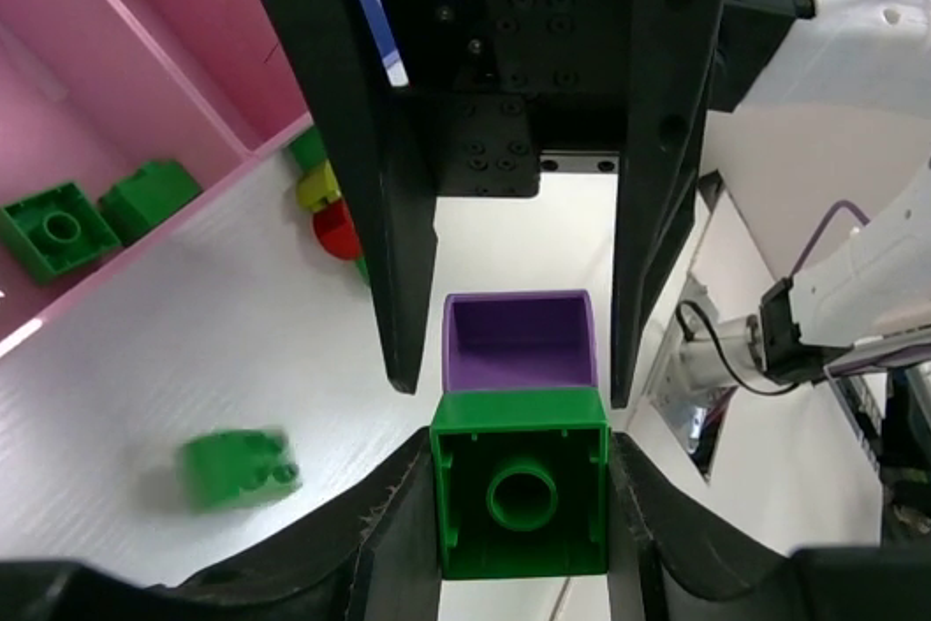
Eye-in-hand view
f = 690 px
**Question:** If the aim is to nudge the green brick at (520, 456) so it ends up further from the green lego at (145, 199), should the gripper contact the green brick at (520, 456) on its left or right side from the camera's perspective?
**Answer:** left

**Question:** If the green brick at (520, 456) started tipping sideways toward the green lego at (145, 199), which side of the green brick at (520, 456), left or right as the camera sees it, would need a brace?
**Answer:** left

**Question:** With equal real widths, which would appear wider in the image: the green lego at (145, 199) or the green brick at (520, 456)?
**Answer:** the green brick

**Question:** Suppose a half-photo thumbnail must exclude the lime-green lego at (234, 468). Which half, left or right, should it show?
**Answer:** right

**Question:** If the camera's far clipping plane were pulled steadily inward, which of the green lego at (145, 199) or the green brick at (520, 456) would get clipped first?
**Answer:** the green lego

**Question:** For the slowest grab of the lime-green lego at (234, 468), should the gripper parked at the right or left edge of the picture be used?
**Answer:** right

